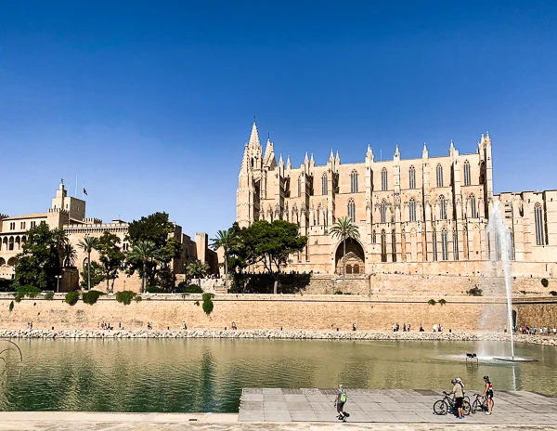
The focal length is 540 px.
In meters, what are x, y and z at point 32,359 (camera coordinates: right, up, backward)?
(-15.07, -8.80, -33.31)

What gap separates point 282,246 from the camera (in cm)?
6131

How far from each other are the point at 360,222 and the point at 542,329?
35.5 metres

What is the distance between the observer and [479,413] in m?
17.1

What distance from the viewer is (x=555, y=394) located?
74.2 ft

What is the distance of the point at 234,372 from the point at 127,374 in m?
5.41

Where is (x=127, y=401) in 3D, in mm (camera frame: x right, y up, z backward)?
(-5894, -7273, -21203)

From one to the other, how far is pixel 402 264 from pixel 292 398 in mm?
53637

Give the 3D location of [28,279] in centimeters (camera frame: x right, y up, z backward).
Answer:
(-2546, -647, -5522)

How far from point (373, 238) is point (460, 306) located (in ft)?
90.5

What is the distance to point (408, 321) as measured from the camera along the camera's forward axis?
161 ft

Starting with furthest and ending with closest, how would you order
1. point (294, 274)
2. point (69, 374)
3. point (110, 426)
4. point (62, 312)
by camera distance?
point (294, 274) > point (62, 312) > point (69, 374) > point (110, 426)

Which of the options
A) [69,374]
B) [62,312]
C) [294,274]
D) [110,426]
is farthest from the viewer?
[294,274]

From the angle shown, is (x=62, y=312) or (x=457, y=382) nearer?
(x=457, y=382)

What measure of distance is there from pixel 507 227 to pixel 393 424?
201 feet

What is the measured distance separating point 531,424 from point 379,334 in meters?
30.6

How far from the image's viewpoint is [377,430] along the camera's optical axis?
1477 centimetres

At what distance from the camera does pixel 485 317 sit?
4809 cm

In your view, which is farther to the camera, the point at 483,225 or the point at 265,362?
the point at 483,225

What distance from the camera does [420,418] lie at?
1633 cm

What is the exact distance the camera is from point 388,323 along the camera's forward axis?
4925 cm

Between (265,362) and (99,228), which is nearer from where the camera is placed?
(265,362)

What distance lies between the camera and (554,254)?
6869 cm
